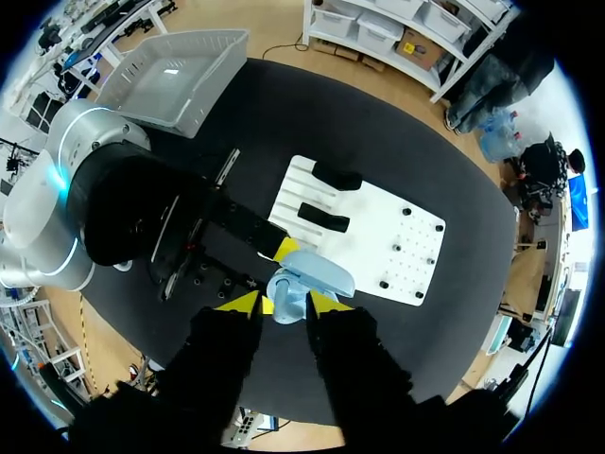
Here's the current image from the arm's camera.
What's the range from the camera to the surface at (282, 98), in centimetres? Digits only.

30.6

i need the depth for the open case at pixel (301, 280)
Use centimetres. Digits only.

12.1

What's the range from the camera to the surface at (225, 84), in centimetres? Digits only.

29.9

